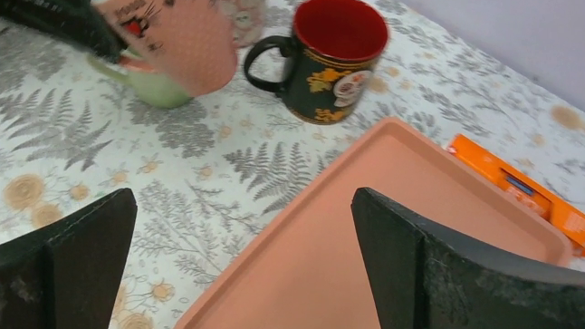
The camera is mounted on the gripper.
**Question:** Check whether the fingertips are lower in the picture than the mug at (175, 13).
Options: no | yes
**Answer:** yes

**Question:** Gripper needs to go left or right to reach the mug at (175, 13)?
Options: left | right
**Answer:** left

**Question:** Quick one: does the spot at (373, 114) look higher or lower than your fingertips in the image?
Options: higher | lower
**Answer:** higher

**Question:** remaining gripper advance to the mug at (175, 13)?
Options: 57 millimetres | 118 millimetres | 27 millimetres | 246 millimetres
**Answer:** 118 millimetres

